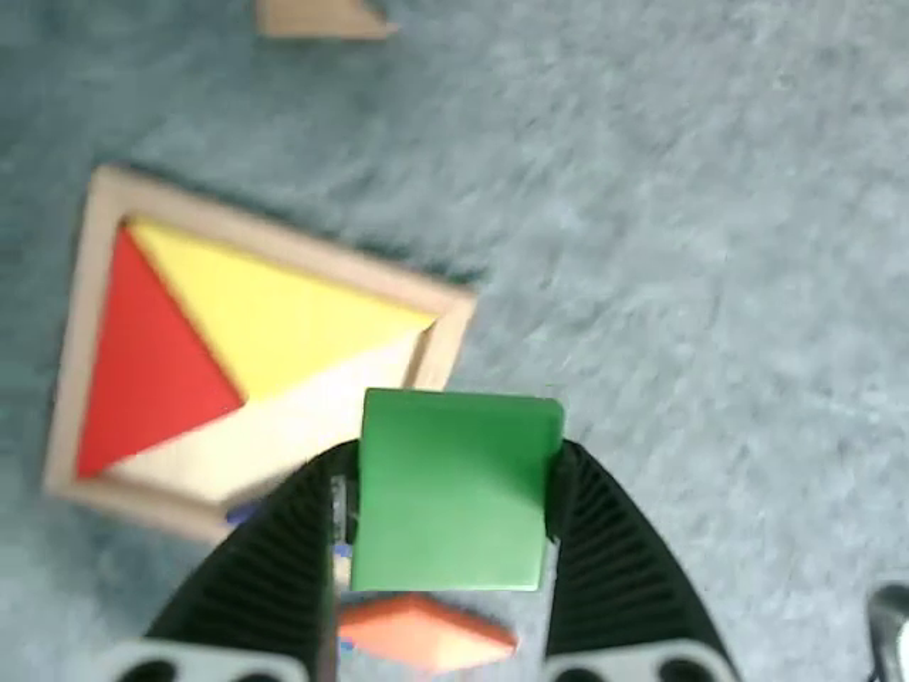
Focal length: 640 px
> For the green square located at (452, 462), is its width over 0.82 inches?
yes
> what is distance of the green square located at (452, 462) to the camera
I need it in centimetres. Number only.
11.8
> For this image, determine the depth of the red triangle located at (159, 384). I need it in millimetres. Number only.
215
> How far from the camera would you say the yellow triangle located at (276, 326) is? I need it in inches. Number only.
8.2
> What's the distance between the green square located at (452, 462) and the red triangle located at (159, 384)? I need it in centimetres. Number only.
14.0
